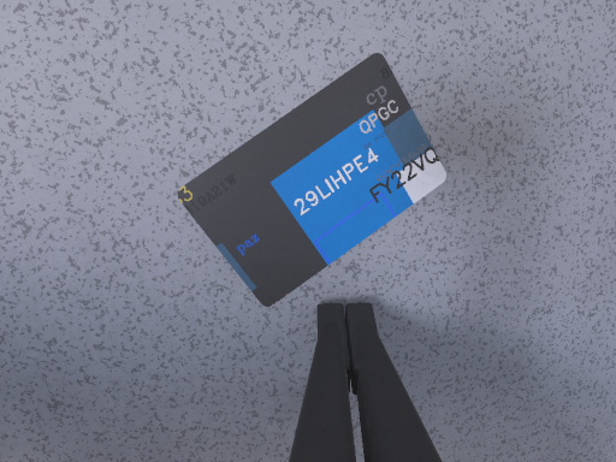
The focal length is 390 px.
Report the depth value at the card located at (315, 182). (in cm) ~14.1 cm.
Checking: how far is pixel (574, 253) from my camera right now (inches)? ~6.8 in.
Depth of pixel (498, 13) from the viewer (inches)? ~5.6 in.
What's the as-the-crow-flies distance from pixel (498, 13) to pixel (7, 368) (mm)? ~212 mm.
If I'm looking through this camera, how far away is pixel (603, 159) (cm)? ~16.5 cm.
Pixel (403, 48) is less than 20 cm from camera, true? Yes.
